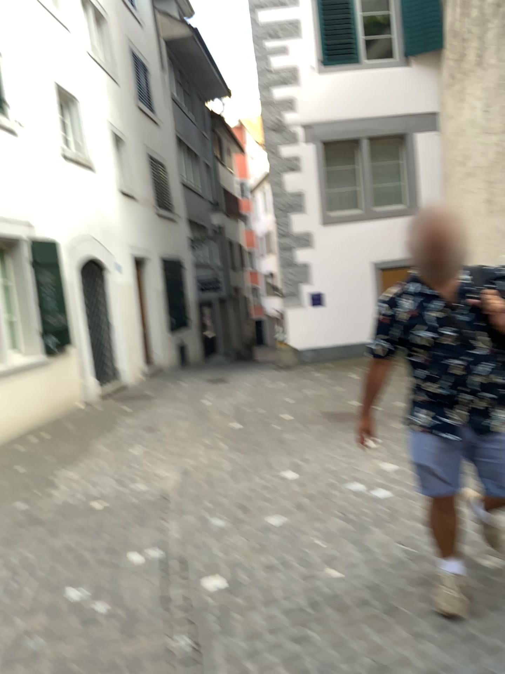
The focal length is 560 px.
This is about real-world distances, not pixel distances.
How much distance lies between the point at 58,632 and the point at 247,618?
0.88 metres

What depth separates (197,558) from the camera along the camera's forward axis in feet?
10.5

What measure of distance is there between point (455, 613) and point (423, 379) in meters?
0.95

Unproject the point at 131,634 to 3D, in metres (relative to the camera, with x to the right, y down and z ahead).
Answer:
(-0.54, 1.36, 2.50)

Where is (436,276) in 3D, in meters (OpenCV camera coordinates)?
(0.76, -0.22, 2.30)

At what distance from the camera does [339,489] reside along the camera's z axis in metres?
3.85

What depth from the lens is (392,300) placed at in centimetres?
237

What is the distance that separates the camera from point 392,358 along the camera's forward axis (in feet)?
7.91

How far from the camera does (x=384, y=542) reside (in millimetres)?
2994

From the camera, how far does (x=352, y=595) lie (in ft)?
8.32

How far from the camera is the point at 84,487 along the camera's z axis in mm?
4828

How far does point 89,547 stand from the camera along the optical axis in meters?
3.54

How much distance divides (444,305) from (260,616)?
5.20ft

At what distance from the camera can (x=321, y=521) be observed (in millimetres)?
3393

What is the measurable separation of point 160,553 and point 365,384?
174 centimetres

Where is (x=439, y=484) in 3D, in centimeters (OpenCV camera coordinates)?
(76, 63, 226)
